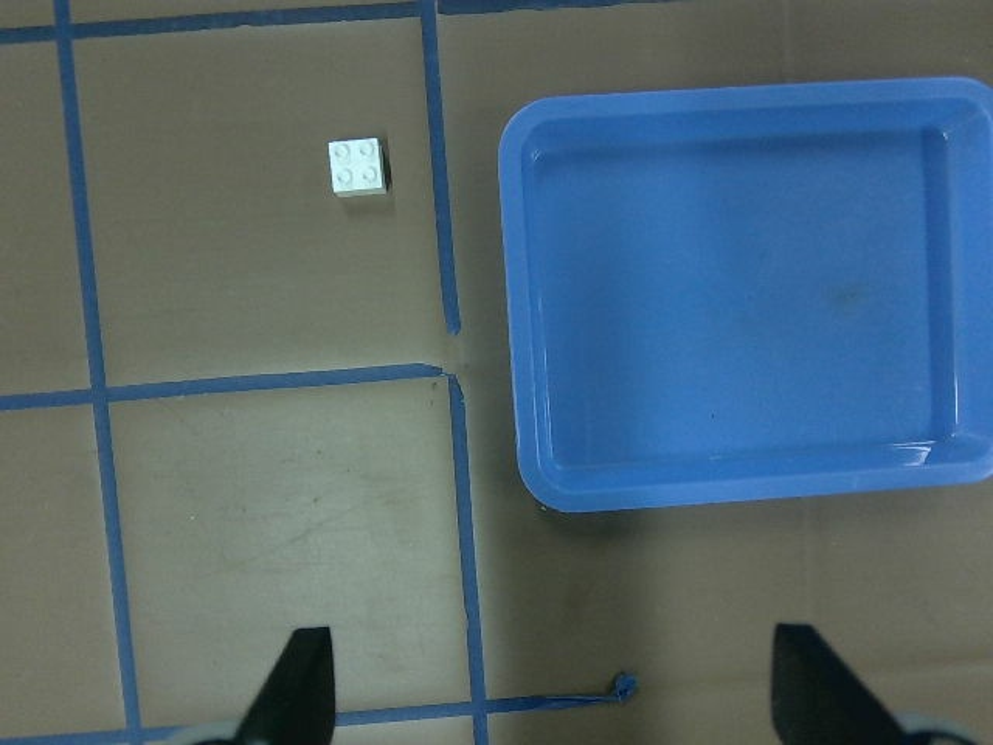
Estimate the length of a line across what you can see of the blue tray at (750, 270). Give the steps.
Actual span ~ 26.4 cm
Opposite edges: (743, 89), (765, 496)
Span in the image = sqrt((765 - 743)**2 + (496 - 89)**2) = 408 px
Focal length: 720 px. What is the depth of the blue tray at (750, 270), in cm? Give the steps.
Distance from the camera = focal length * actual span / span in the image = 720 * 26.4 / 408 = 46.6 cm
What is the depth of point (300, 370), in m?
0.49
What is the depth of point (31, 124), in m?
0.48
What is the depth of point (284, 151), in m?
0.49
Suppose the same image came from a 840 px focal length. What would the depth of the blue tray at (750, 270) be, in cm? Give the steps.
Distance from the camera = focal length * actual span / span in the image = 840 * 26.4 / 408 = 54.4 cm
